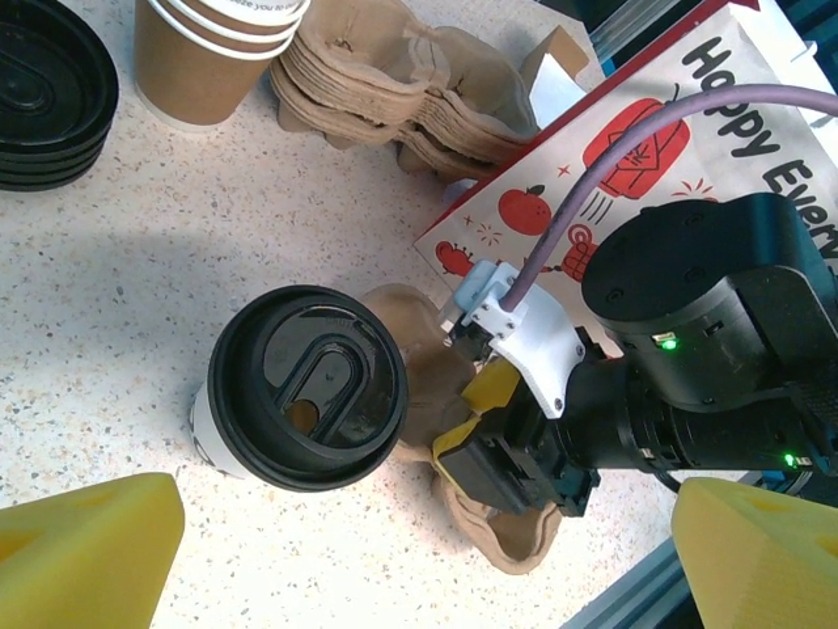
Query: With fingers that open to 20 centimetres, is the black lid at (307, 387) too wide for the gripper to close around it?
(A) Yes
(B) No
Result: B
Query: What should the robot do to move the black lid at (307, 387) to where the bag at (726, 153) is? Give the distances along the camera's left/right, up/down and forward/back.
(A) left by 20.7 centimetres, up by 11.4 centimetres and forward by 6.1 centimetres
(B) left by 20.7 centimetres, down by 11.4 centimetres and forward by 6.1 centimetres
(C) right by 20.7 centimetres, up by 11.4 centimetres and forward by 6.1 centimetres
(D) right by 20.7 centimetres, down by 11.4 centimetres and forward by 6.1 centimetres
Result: C
